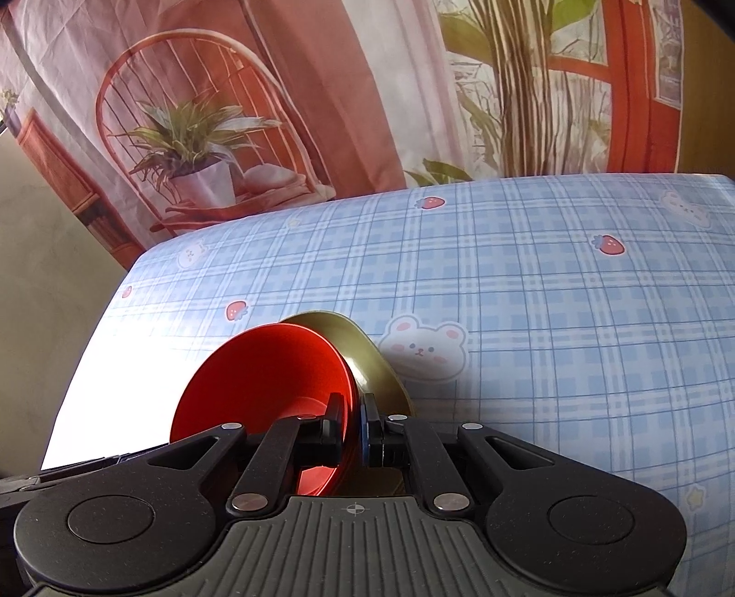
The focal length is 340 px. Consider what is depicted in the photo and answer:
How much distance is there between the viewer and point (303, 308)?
310 mm

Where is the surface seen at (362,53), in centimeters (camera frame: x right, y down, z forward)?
(1.3, -31.2, 31.3)

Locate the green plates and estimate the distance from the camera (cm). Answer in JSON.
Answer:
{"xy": [368, 363], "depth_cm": 17.7}

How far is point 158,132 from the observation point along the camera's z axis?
1.455ft

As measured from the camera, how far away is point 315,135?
17.00 inches

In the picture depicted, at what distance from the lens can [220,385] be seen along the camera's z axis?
18.8 cm

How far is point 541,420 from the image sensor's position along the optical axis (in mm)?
185

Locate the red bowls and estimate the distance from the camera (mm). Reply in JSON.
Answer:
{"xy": [267, 368], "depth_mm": 194}

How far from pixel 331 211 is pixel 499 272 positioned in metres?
0.21

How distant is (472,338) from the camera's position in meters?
0.24

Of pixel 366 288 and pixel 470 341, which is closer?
pixel 470 341

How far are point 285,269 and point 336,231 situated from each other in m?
0.07

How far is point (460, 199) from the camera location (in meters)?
0.33

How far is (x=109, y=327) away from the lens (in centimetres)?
43.7

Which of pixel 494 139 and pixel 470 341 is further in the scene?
pixel 494 139

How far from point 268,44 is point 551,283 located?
0.41 metres

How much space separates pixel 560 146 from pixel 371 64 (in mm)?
255

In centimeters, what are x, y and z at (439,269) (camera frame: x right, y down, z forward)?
(7.5, -4.3, 28.3)

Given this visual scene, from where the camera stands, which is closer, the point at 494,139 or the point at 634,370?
the point at 634,370
